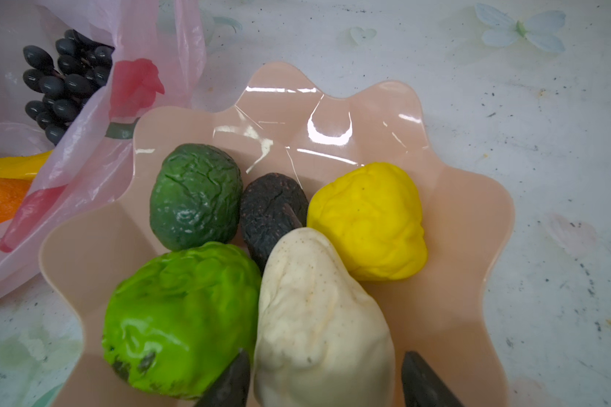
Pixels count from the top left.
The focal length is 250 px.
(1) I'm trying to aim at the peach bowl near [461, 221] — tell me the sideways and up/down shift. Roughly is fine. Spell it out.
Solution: right: eight centimetres, up: two centimetres
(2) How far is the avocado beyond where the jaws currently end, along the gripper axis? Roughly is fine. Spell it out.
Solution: seven centimetres
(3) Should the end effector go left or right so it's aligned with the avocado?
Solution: left
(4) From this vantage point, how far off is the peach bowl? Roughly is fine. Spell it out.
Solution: fifteen centimetres
